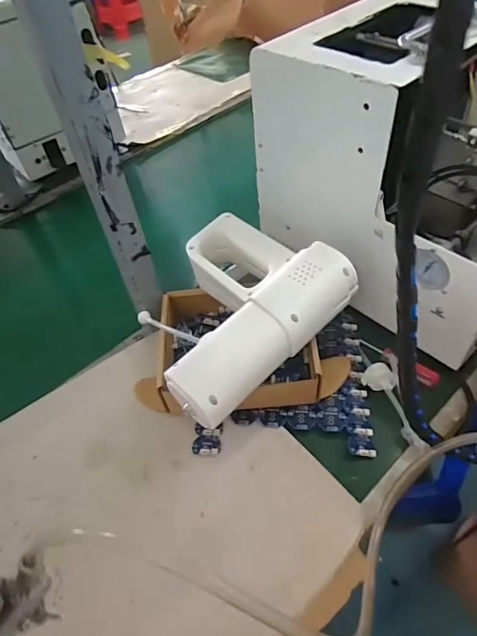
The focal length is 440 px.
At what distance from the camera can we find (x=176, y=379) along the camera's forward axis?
0.379 meters

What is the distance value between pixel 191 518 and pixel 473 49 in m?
0.528

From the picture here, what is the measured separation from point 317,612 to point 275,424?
0.541ft

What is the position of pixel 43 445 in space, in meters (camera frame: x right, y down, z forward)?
(-0.210, 0.137, 0.466)

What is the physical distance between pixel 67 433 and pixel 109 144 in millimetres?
304

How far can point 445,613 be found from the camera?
91.8 cm

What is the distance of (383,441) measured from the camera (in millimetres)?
440

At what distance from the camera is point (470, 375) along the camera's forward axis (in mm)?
482

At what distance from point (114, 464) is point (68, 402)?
0.293 feet

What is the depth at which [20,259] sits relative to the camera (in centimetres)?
95.3

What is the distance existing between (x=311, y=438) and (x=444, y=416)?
0.146 m

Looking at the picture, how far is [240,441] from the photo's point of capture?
44.8 centimetres

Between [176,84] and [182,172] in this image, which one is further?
[182,172]

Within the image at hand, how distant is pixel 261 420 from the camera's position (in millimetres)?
461

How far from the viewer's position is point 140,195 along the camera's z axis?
979 millimetres

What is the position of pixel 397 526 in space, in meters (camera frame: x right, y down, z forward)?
(0.377, 0.496, 1.033)

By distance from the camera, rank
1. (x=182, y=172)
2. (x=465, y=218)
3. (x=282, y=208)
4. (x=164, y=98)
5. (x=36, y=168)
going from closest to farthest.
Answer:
(x=465, y=218)
(x=282, y=208)
(x=36, y=168)
(x=164, y=98)
(x=182, y=172)

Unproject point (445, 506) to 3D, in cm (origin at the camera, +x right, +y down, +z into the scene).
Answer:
(51.4, 47.0, 108.2)

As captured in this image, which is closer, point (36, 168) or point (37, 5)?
point (37, 5)

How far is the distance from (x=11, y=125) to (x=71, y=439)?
621 millimetres

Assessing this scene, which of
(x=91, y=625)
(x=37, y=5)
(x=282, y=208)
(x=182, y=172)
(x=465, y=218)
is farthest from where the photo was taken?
(x=182, y=172)

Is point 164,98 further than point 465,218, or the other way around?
point 164,98

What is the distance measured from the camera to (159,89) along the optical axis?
1.108m
